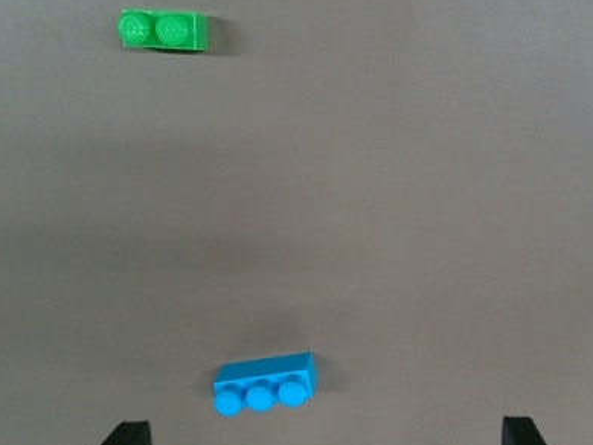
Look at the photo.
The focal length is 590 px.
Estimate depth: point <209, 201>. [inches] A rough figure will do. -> 23 inches
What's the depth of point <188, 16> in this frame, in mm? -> 501 millimetres
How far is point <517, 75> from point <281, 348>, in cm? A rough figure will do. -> 36 centimetres
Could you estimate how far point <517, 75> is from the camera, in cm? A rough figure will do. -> 52 centimetres
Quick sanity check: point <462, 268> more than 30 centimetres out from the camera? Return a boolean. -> true
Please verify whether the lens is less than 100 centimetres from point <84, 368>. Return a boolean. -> true
